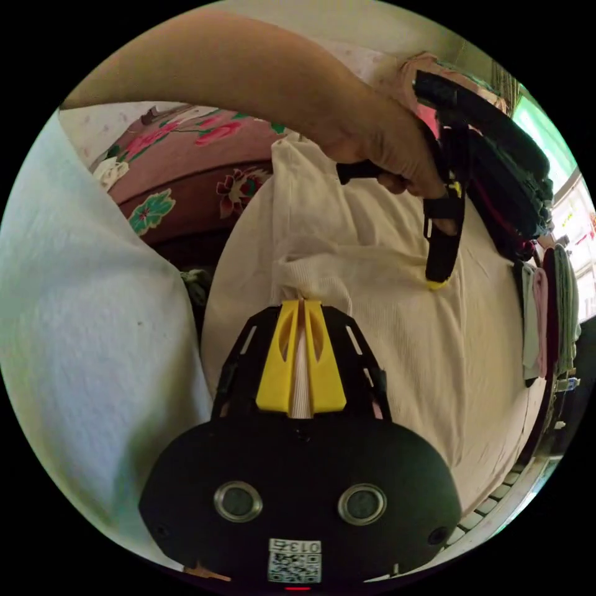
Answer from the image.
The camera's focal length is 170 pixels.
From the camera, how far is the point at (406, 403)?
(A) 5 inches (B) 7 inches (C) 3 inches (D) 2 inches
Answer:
B
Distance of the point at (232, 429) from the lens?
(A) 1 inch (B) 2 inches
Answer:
B
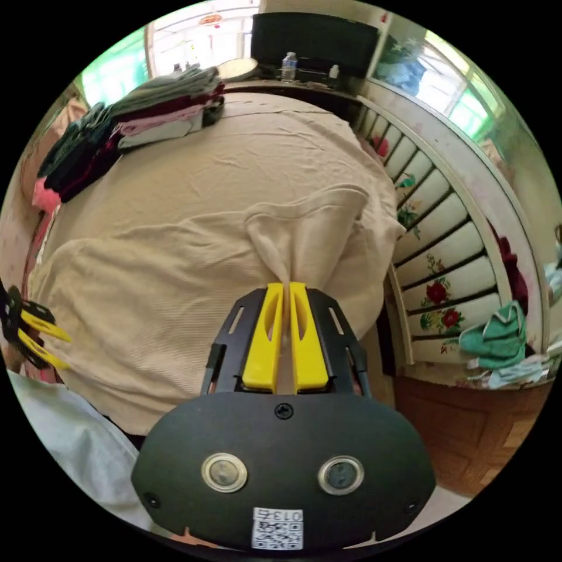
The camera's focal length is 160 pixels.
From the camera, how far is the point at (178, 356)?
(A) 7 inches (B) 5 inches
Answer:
A
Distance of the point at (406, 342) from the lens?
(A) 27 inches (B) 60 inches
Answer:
A
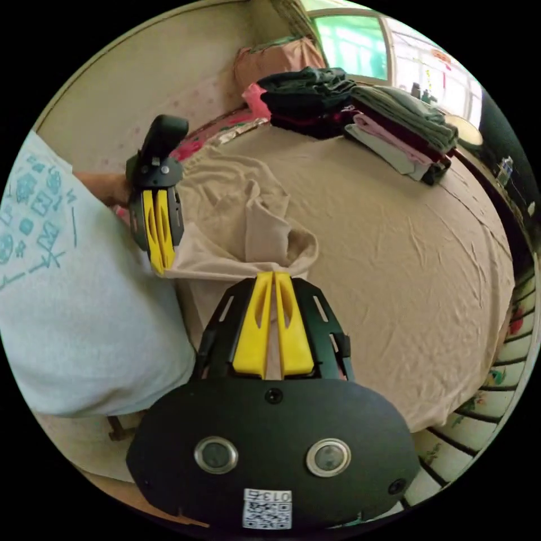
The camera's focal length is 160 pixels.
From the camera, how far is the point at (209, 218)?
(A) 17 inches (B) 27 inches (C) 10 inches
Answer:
A
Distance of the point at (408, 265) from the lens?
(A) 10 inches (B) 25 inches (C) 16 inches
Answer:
A
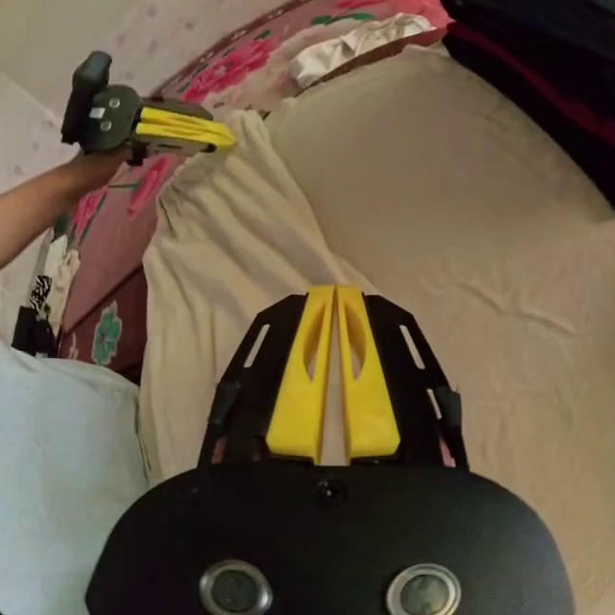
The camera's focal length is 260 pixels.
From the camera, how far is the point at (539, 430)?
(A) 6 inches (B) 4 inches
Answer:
A
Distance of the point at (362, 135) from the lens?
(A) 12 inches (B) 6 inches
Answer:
A
